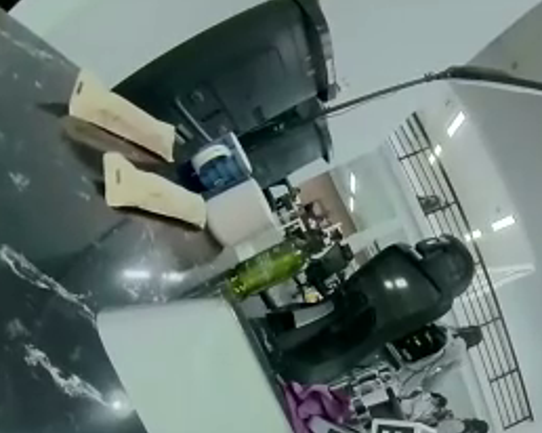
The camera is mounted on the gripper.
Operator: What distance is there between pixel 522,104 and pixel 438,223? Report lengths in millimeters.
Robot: 2528 mm
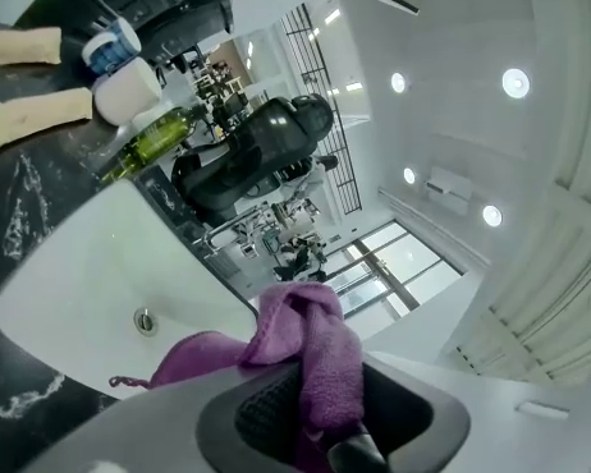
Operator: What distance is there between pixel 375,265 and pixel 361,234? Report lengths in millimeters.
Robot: 1451 mm
